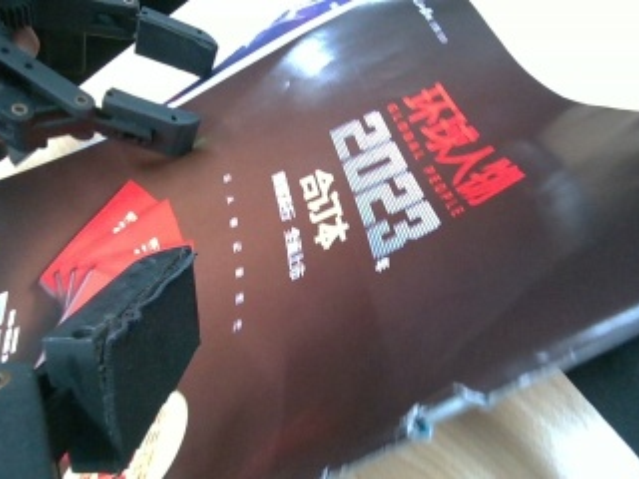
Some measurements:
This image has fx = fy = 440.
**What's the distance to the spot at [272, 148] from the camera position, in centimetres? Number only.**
19.1

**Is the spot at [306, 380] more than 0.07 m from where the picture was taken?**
yep

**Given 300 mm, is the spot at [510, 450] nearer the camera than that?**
yep

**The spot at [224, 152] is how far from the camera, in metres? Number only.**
0.200

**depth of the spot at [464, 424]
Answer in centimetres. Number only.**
14.5

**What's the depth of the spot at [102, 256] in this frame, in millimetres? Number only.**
193

